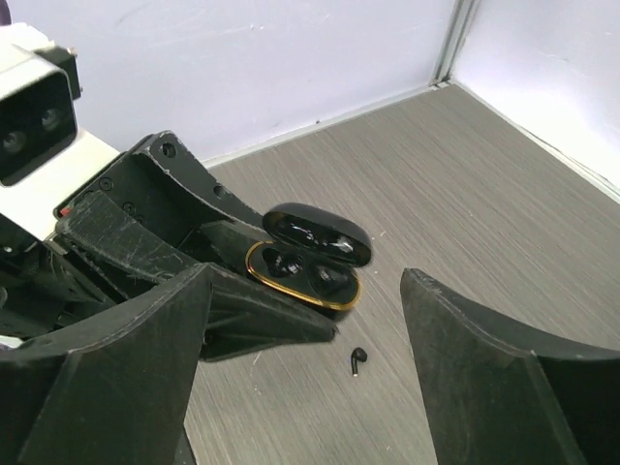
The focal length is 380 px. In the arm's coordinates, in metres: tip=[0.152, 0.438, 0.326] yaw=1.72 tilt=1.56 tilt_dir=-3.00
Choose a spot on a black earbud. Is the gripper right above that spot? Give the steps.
Black earbud: pixel (358, 356)
Going straight down, the gripper lands at: (303, 305)
Gap right in the picture ≈ 0.064 m
Gap up in the picture ≈ 0.083 m (as if seen from straight overhead; perspective puts the point's pixel below the landing spot)
Picture right, in the arm's axes = (cos(yaw), sin(yaw)) = (cos(1.72), sin(1.72)) = (-0.149, 0.989)
Picture up, in the arm's axes = (-sin(yaw), cos(yaw)) = (-0.989, -0.149)
Move = gap right × picture right + gap up × picture up = 0.064 × (-0.149, 0.989) + 0.083 × (-0.989, -0.149) = (-0.092, 0.051) m
New position = tip + move = (0.152, 0.438) + (-0.092, 0.051) = (0.060, 0.489) m
Length of the move = √((-0.092)² + 0.051²) = 0.105 m
Lined up (within 0.02 m)? 0.105 ≥ 0.02, so no
